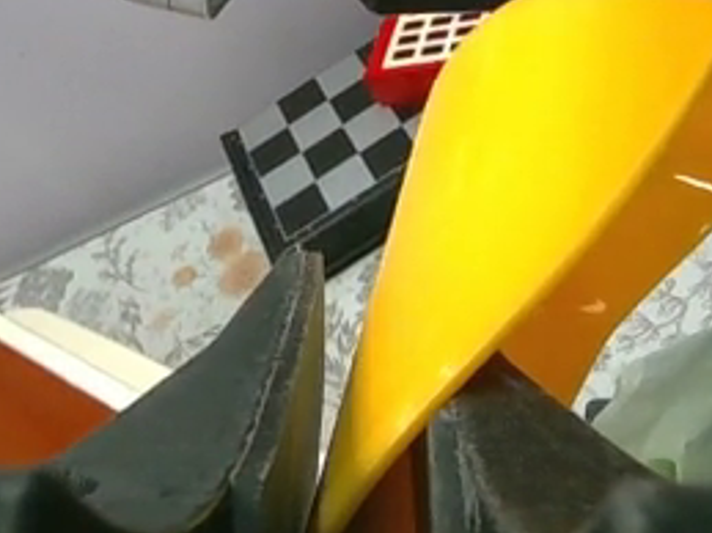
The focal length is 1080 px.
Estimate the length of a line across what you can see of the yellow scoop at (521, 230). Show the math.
Physical size ≈ 3.4 cm
Opposite edges: (416, 147), (625, 313)
Apparent size = √((625 - 416)² + (313 - 147)²) = 267 px
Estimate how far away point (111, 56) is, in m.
0.831
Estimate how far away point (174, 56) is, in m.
0.840
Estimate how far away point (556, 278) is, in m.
0.110
